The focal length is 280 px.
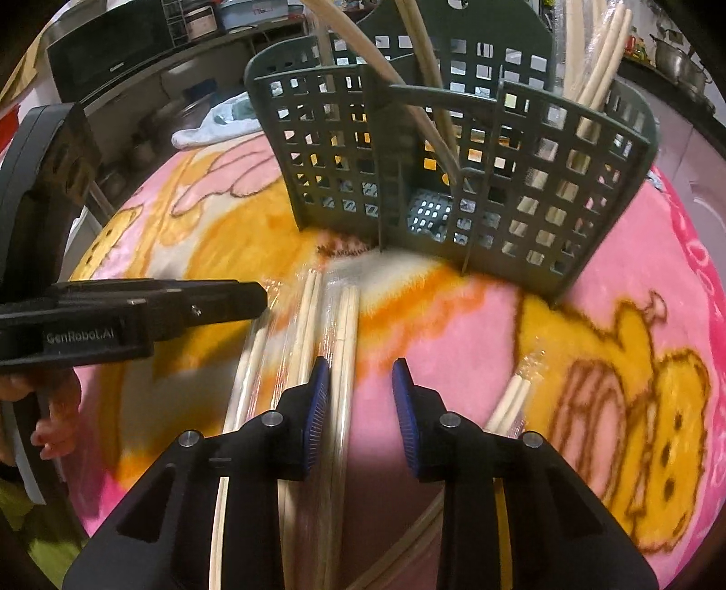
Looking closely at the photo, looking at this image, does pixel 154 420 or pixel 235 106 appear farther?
pixel 235 106

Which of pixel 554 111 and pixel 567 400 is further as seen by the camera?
pixel 567 400

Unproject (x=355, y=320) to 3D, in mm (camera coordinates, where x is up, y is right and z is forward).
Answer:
(-11, -3, 136)

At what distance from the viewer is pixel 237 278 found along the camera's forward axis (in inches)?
6.55

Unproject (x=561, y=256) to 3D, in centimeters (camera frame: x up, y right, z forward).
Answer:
(2.0, 9.7, 10.8)

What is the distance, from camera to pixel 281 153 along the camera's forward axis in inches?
5.30

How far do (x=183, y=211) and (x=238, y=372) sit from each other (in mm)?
197

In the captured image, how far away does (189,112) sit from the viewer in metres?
0.621

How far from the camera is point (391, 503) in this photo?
9.1 centimetres

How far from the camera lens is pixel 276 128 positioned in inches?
4.71

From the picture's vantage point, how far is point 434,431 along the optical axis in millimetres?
74

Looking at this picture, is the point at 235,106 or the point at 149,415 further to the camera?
the point at 235,106

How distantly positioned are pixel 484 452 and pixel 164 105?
3.753 ft

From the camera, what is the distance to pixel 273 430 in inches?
2.79

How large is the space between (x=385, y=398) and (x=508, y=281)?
0.305ft

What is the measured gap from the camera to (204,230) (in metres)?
0.202

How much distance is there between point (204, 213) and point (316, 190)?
134 mm
